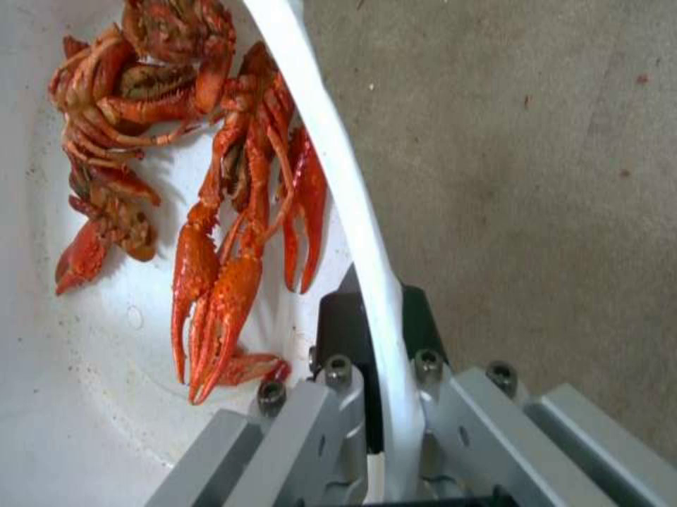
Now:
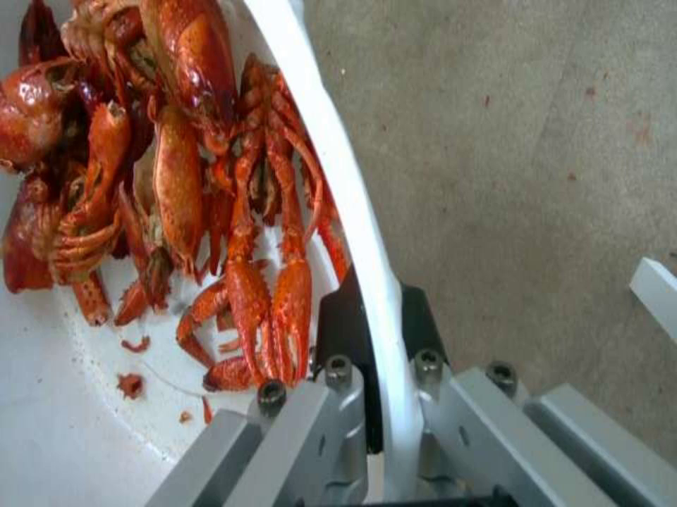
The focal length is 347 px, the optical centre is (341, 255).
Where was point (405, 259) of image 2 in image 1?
[444, 274]
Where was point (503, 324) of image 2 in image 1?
[554, 335]
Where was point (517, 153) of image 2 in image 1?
[561, 154]
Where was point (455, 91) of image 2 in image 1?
[490, 95]
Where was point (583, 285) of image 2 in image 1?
[643, 289]
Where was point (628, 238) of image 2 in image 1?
out of view
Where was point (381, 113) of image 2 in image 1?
[412, 125]
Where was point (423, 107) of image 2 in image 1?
[457, 114]
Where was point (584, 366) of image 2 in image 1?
[649, 377]
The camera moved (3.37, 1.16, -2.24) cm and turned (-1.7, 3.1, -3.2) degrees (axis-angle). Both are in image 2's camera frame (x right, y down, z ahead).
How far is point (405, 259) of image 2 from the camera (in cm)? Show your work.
Same point in image 1: (444, 274)
Lens distortion: small
Without the rotation = (444, 274) rotated by (1.7, -3.1, 3.2) degrees = (423, 269)
Shift in x = 423 − 405 = 18 px
Pixels from centre = 423 − 341 = 82 px
Depth = (focal length × move right − pixels from centre × move ahead) ÷ shift = (347 × 3.37 − 82 × (-2.24)) ÷ 18 = (1169.39 − (-183.68)) ÷ 18 = 1353.07 ÷ 18 = 75.2 cm
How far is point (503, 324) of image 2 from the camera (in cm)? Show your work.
Same point in image 1: (554, 335)
Lens distortion: small, but non-square pixels can throw off triangulation
Estimated depth ≈ 71.8 cm
